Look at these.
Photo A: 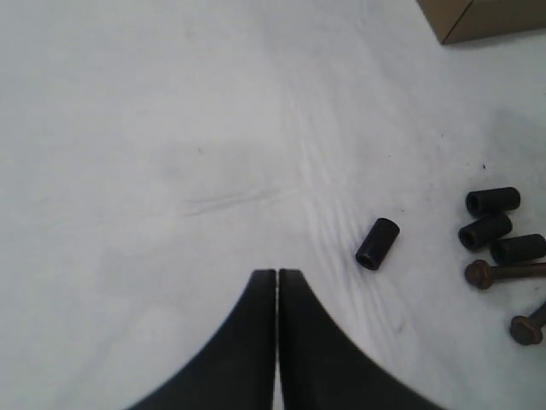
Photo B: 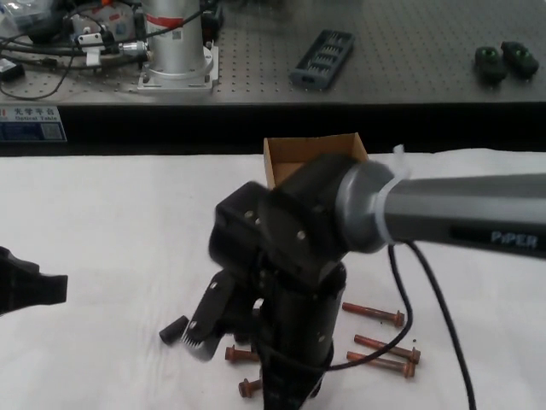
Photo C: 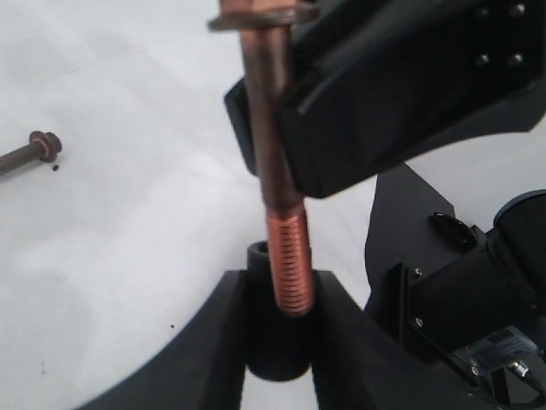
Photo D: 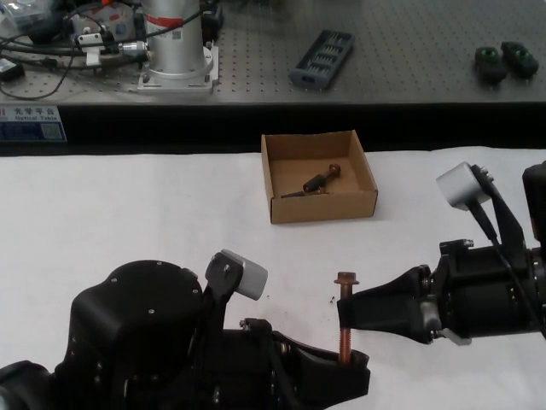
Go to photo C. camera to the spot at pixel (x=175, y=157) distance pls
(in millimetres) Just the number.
333

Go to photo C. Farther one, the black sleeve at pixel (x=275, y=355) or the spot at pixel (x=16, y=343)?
spot at pixel (x=16, y=343)

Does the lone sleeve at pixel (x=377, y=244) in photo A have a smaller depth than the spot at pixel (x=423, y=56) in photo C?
no

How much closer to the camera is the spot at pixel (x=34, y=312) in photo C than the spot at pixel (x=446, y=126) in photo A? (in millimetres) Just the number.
149

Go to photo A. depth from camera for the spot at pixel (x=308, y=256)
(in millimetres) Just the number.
290

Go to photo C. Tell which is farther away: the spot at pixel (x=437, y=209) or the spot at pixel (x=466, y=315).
spot at pixel (x=437, y=209)

